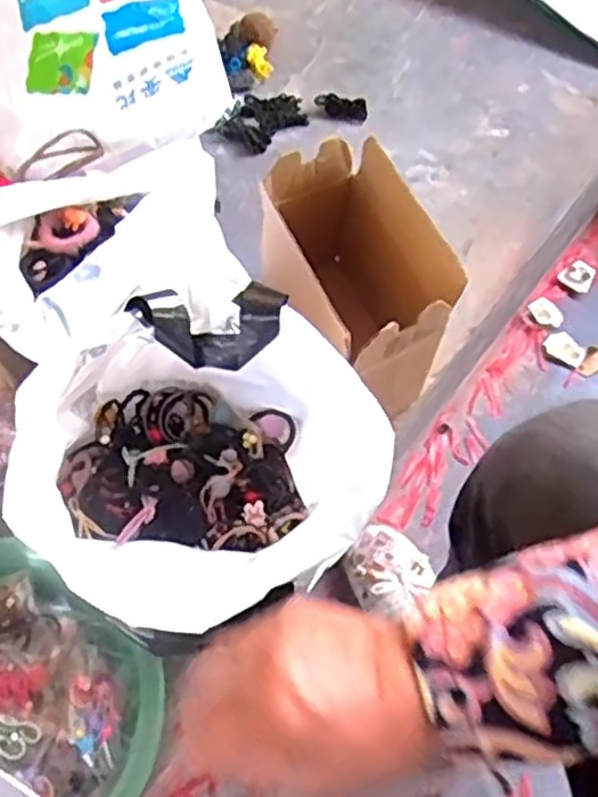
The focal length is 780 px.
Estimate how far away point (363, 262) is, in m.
0.667
